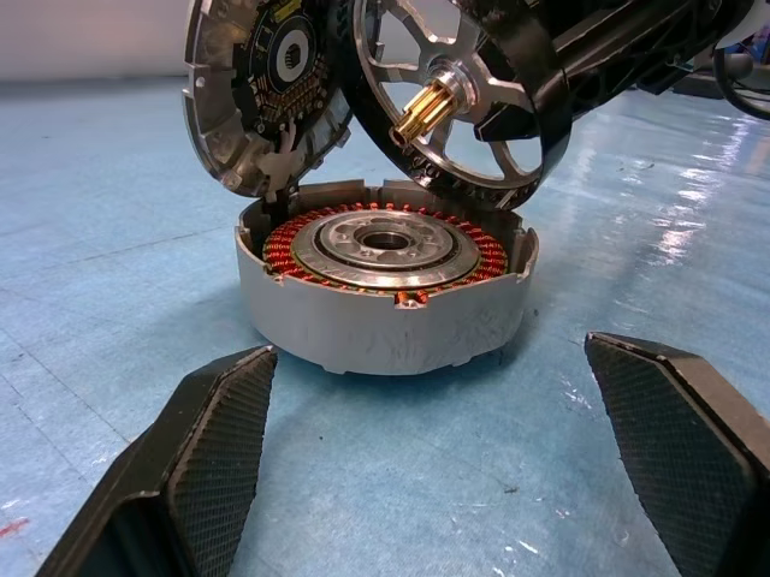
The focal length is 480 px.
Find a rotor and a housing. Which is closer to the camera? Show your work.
Rotor: at (451, 102), depth ≈ 13.7 cm
Housing: at (386, 315), depth ≈ 10.9 cm
Depths: 10.9 < 13.7
Answer: housing
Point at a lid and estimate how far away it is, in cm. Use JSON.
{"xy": [259, 89], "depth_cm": 13.4}
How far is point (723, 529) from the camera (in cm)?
6.3
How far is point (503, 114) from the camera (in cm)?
13.8
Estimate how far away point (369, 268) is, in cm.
13.1
